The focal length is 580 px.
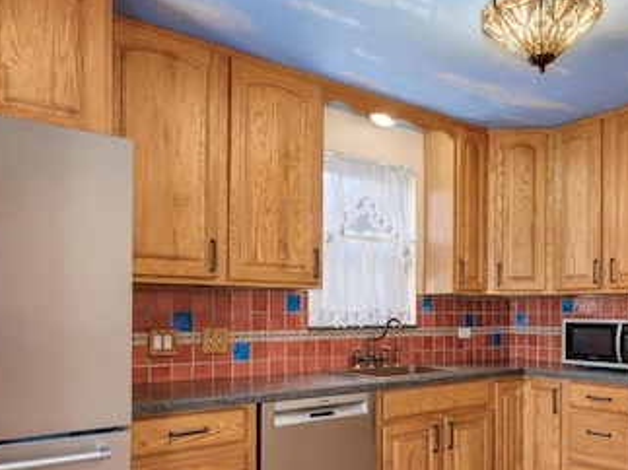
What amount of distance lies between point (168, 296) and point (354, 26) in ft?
4.79

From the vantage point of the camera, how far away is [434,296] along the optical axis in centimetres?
374

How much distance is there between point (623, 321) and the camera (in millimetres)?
3054

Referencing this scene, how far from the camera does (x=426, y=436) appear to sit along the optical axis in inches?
113

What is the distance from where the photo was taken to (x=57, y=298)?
183 centimetres

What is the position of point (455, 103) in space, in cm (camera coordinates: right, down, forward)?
(82, -73, 333)

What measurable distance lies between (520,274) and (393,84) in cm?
142

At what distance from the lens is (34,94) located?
6.89 ft

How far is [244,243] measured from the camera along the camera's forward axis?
2762mm

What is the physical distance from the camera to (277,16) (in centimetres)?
250

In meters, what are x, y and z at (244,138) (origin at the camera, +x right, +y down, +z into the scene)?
(-0.30, -0.42, 2.82)

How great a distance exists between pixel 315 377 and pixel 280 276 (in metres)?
0.55

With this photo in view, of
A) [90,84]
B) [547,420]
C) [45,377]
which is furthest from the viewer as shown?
[547,420]

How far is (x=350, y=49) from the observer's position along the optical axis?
2750mm

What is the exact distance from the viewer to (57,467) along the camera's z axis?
177 centimetres

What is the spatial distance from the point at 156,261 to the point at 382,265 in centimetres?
149

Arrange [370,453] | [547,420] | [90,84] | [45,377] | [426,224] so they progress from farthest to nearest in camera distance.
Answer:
[426,224]
[547,420]
[370,453]
[90,84]
[45,377]

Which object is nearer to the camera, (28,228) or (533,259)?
(28,228)

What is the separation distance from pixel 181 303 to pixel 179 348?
21 centimetres

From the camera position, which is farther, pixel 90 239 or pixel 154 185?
pixel 154 185

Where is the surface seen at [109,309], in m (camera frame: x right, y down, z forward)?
(-0.61, 0.24, 1.89)

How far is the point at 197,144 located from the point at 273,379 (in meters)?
1.14

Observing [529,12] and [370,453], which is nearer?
[529,12]
